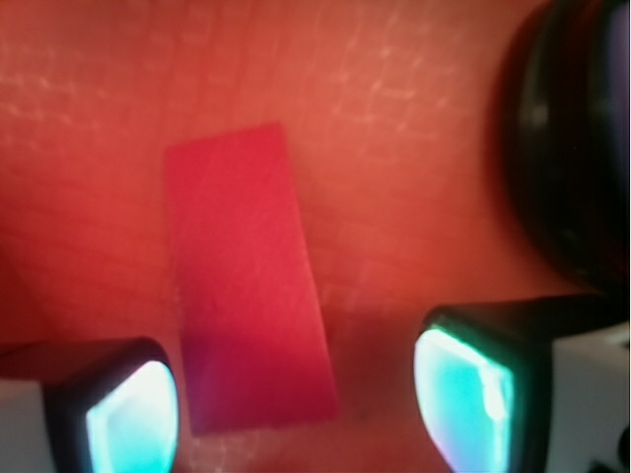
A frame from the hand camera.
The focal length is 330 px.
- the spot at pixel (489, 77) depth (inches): 4
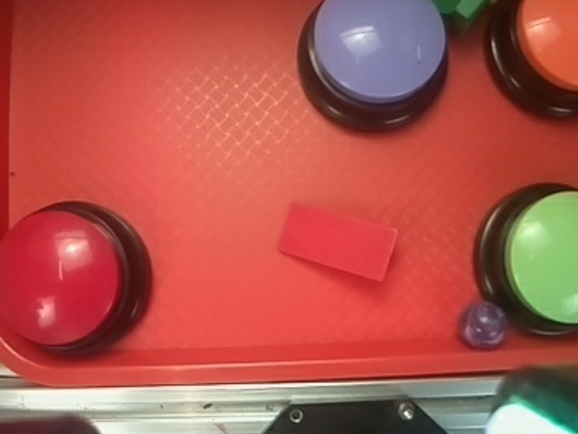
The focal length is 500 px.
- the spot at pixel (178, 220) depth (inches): 12
